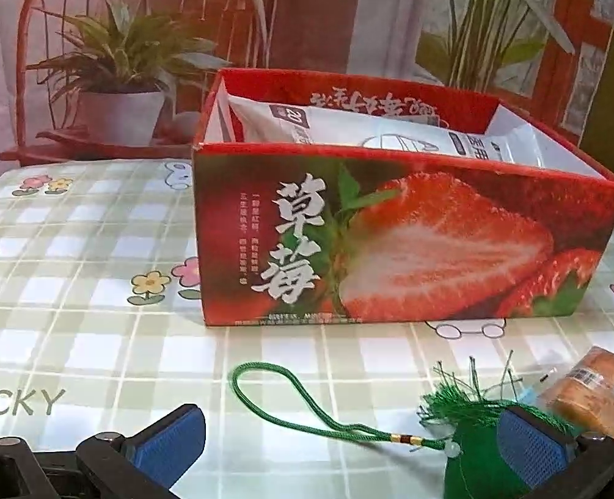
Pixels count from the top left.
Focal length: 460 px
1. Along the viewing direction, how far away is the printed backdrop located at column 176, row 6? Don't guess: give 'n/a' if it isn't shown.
55.5 centimeters.
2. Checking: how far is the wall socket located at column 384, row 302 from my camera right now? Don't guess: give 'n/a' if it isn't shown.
n/a
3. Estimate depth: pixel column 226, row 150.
23.9 centimeters.
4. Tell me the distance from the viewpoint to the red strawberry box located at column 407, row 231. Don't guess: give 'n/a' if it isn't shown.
27.8 centimeters.
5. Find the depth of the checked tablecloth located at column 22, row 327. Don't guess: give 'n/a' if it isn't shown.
28.6 centimeters.
